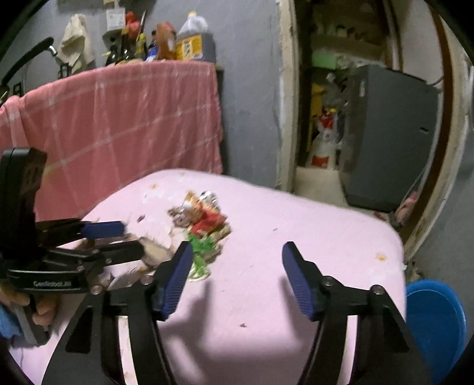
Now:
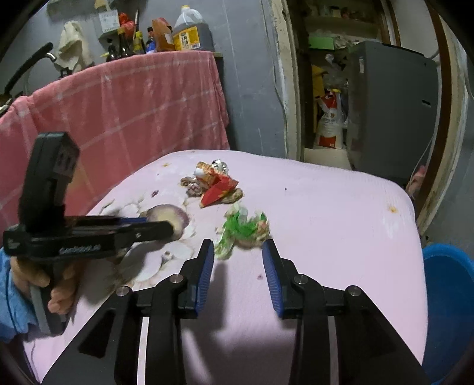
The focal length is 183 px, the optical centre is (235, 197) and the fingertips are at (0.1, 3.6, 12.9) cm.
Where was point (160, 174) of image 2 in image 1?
[147, 197]
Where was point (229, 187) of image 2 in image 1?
[217, 224]
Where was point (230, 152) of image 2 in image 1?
[221, 177]
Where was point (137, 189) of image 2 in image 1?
[123, 210]
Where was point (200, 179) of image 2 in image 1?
[188, 212]
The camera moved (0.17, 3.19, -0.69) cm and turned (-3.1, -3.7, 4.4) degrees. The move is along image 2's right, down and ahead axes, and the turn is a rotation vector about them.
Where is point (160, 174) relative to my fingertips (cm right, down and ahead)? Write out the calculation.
Match in image 1: (147, 197)
Lens distortion: too large to triangulate
Estimated depth ~ 28.0 cm
Right of the camera ~ -12.2 cm
Down from the camera ~ -3.7 cm
Offset = (right, down, depth) - fingertips = (-12.2, -3.7, 28.0) - (0.1, 3.6, 12.9) = (-12.3, -7.3, 15.1) cm
Between the fingers? no
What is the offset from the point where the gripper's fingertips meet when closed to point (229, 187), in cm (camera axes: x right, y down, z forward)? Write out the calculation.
Match in image 1: (217, 224)
Lens distortion: small
Without the rotation = (217, 224) rotated by (3.1, 3.7, -4.4) degrees = (231, 215)
Parallax in y = 215 - 187 = 28 px
Pixels from centre = 215 - 197 = 18 px
Depth = (focal length * move down - pixels from centre * move ahead) / parallax = (183 * 3.19 - 18 * (-0.69)) / 28 = (583.77 - (-12.42)) / 28 = 596.19 / 28 = 21.3 cm
Right of the camera = (x - centre x) * depth / focal length = (229 - 235) * 21.3 / 183 = -0.7 cm
Down from the camera = (y - centre y) * depth / focal length = (187 - 197) * 21.3 / 183 = -1.2 cm
Offset = (right, down, depth) - fingertips = (-0.7, -1.2, 21.3) - (0.1, 3.6, 12.9) = (-0.8, -4.8, 8.4) cm
Between the fingers? no
